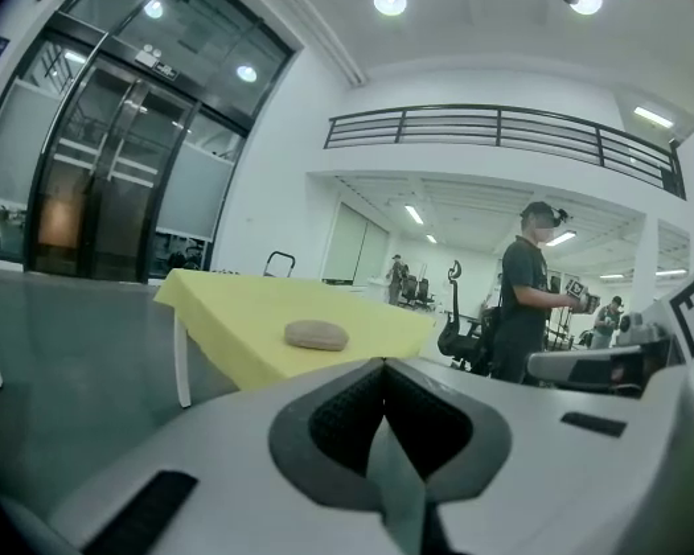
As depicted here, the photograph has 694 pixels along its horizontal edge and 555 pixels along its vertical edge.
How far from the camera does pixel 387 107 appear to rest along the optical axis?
9.188 feet

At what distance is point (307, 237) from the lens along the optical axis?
3.97 meters

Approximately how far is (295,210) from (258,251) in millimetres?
1006

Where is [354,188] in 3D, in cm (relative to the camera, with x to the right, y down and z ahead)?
(14.7, -205.3, 432.2)

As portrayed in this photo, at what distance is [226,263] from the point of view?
287.1 centimetres

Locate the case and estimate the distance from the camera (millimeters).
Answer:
(315, 337), 481 millimeters

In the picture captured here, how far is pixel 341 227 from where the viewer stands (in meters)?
4.89

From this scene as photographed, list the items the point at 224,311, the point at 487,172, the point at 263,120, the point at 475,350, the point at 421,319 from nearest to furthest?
1. the point at 224,311
2. the point at 421,319
3. the point at 475,350
4. the point at 487,172
5. the point at 263,120

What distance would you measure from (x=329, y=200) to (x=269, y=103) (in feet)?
7.19

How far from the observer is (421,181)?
9.577 ft

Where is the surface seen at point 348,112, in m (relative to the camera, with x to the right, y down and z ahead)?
(-0.079, -3.319, 3.294)

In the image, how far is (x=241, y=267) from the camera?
3.07m

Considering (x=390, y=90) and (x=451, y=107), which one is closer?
(x=451, y=107)

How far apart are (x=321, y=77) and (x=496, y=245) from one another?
5.91 meters

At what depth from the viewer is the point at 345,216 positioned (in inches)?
191.78

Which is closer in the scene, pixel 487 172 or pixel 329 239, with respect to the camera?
pixel 487 172

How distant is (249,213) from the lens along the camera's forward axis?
9.571 ft

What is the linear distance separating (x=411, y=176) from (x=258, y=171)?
2363 millimetres
